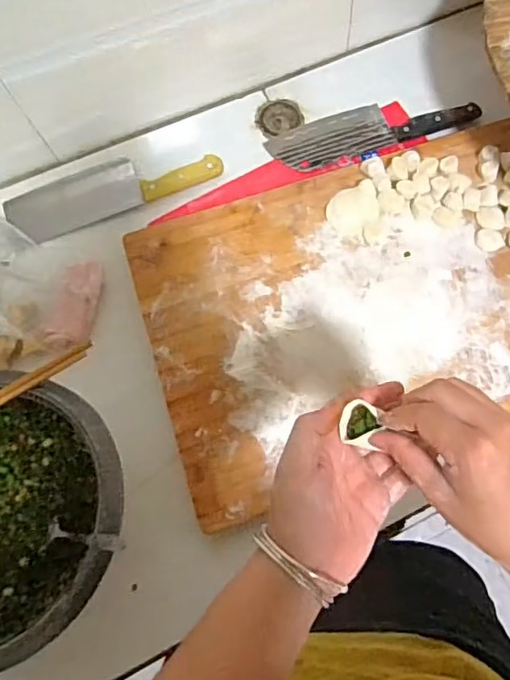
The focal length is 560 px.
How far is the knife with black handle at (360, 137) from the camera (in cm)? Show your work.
Edge pixels: (273, 159), (475, 104)
Real size ≈ 29.5 cm
Size in the image = √((475 - 273)² + (159 - 104)²) = 209 px
Distance = focal length · real size / size in the image = 560 · 29.5 / 209 = 79.0 cm
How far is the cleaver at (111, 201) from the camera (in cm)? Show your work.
Edge pixels: (16, 228), (212, 154)
Real size ≈ 28.1 cm
Size in the image = √((212 - 16)² + (228 - 154)²) = 210 px
Distance = focal length · real size / size in the image = 560 · 28.1 / 210 = 74.9 cm
